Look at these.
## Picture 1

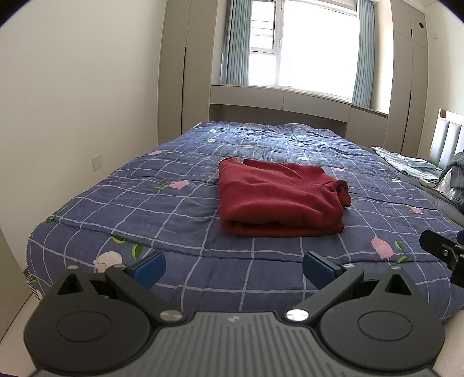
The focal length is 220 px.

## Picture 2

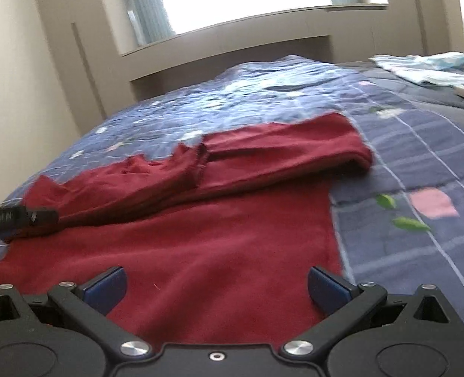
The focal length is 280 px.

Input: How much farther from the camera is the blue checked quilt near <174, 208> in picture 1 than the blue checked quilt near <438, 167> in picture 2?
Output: 0.12 m
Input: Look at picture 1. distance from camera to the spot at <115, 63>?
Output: About 1.14 m
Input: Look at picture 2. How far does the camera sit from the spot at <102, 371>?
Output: About 0.04 m
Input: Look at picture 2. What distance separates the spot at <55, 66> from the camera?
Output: About 1.64 m
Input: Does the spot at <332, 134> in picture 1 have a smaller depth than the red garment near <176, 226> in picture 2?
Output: No
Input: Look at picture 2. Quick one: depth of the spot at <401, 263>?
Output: About 0.15 m
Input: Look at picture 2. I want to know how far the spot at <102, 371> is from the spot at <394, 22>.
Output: About 2.12 m
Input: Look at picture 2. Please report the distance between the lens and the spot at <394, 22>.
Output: About 1.41 m
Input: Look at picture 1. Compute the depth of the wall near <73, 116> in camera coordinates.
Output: About 0.92 m
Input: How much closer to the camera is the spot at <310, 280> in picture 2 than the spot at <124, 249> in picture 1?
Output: 0.12 m
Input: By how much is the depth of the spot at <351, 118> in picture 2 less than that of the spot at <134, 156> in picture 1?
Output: 1.30 m
